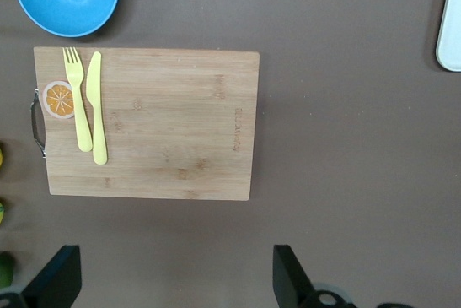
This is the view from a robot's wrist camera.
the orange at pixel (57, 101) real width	4.5cm
